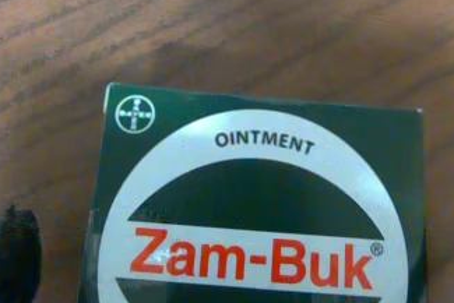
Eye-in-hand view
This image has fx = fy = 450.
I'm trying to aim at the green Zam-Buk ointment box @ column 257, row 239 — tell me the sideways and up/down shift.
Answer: right: 1 mm, up: 11 mm
